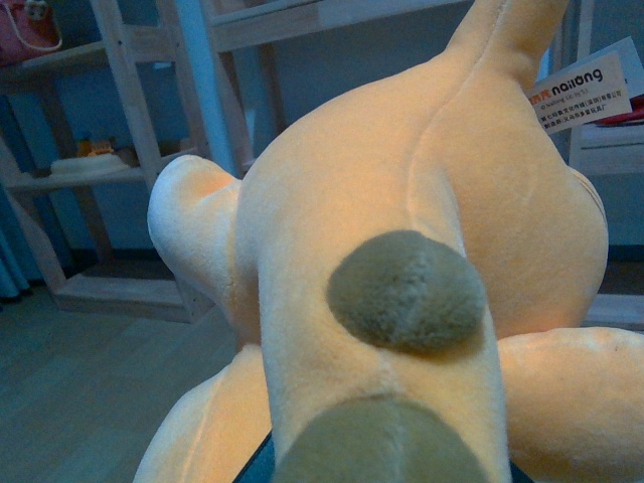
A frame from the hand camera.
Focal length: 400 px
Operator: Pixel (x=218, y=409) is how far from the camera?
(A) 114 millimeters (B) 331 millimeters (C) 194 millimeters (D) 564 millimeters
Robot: (A) 114 millimeters
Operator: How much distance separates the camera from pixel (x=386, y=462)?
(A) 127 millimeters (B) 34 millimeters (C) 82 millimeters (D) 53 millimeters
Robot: (D) 53 millimeters
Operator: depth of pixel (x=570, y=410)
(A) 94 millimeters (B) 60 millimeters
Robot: (A) 94 millimeters
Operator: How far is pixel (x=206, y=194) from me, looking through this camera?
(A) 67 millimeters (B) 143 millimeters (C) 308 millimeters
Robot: (B) 143 millimeters
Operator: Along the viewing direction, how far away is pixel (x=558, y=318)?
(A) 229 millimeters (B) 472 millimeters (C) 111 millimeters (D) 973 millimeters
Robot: (C) 111 millimeters
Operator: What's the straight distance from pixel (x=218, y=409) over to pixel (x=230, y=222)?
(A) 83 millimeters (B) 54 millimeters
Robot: (B) 54 millimeters
